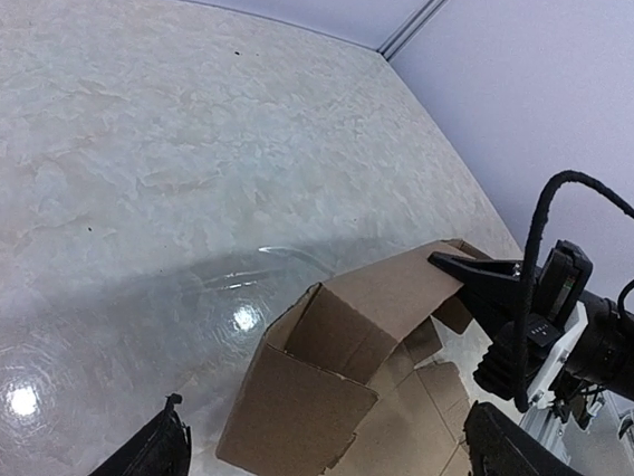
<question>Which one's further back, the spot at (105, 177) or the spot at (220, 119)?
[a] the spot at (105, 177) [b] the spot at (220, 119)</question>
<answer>b</answer>
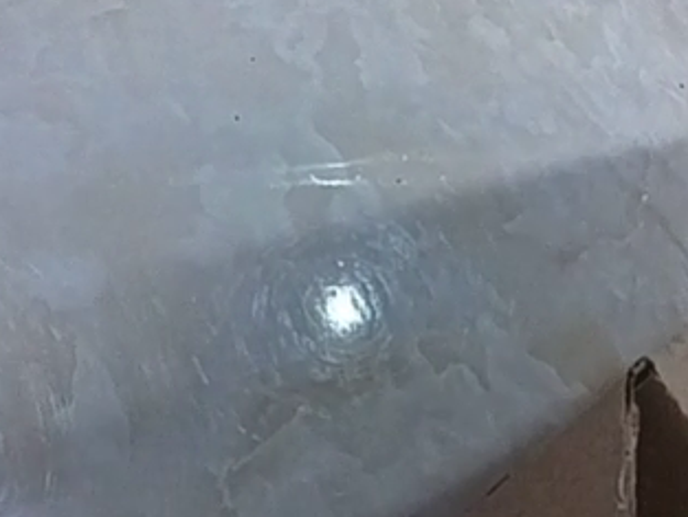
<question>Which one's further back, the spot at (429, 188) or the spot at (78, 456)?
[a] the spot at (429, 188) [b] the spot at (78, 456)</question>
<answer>a</answer>
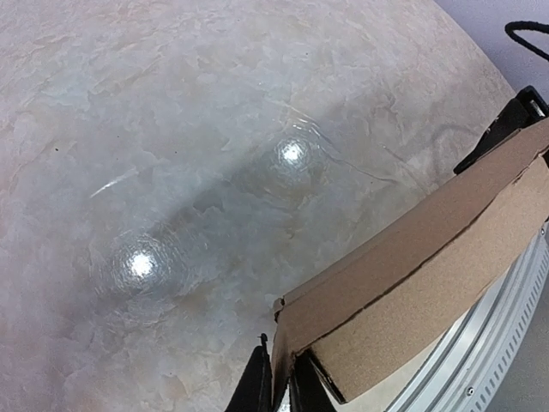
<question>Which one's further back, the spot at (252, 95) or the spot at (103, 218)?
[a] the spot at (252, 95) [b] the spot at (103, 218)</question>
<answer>a</answer>
